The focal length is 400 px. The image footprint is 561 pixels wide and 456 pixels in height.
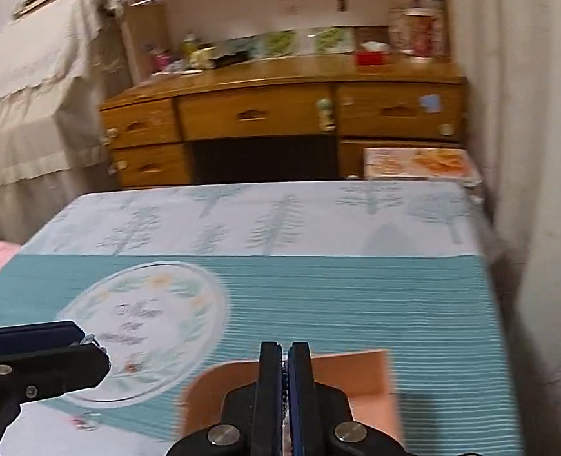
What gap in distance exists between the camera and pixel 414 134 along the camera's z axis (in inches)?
40.23

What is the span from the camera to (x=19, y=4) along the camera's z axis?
4.547 feet

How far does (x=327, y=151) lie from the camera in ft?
3.763

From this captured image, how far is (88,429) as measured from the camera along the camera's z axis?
0.266 metres

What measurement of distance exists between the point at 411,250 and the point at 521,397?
270 mm

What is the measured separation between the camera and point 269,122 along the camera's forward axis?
3.756 feet

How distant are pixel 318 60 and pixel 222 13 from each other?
1.848ft

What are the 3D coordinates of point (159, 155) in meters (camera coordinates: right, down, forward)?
(-0.420, -0.256, 1.320)

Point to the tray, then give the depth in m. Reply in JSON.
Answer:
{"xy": [366, 371], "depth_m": 0.250}

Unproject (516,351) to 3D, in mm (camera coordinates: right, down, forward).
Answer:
(304, 153, 424)

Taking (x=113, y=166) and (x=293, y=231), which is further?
(x=113, y=166)

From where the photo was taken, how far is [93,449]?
24.8 centimetres

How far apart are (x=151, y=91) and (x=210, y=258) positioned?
3.403 ft

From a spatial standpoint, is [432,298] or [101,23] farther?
[101,23]

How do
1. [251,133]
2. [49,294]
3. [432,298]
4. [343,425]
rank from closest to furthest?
[343,425]
[432,298]
[49,294]
[251,133]

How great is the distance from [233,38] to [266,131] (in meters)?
0.694

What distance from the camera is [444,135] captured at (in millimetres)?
996

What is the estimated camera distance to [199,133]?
1.236m
